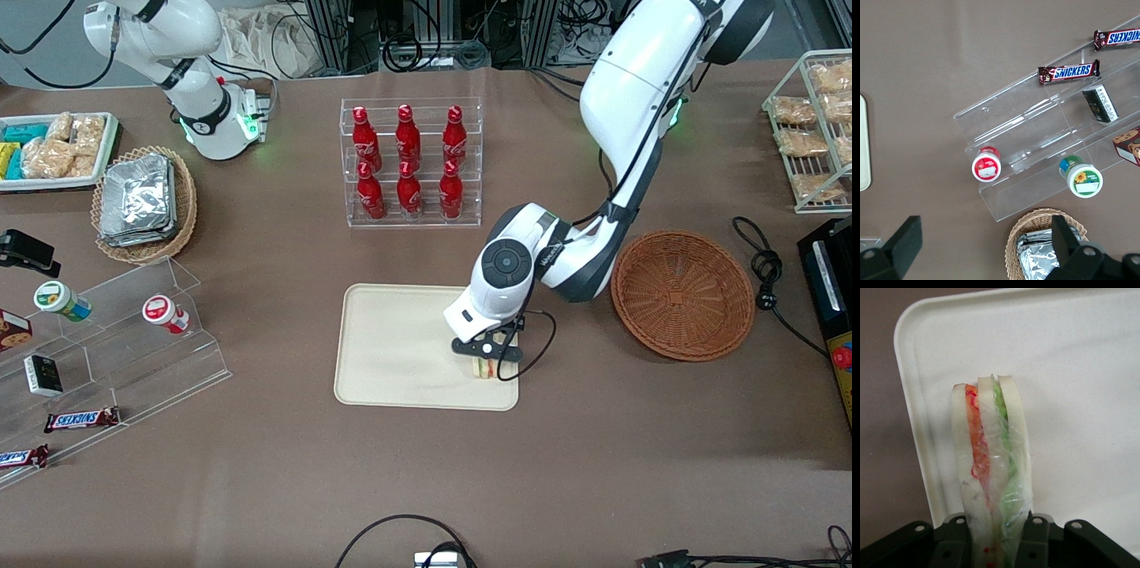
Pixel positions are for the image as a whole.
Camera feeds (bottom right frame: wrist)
Out of the spot at (x=1066, y=328) and the sandwich seen at (x=989, y=463), which is closer in?
[1] the sandwich seen at (x=989, y=463)
[2] the spot at (x=1066, y=328)
1
Is the spot at (x=1002, y=312) out past 15 cm from the camera?
[1] Yes
[2] No
1
Using depth, how far is the sandwich seen at (x=989, y=463) from the spot at (x=1050, y=447)?
[1] 9.4 cm
[2] 4.7 cm
1
Depth to the spot at (x=1073, y=410), please.
[1] 10.5 cm
[2] 37.4 cm
[3] 5.6 cm
[4] 19.8 cm
4
Looking at this photo, what's the depth of the spot at (x=962, y=310)?
[1] 19.0 cm
[2] 12.0 cm
[3] 7.6 cm
1
If I'm looking through this camera, how far away is the spot at (x=933, y=460)?
[1] 5.5 cm
[2] 10.8 cm
[3] 21.3 cm
3
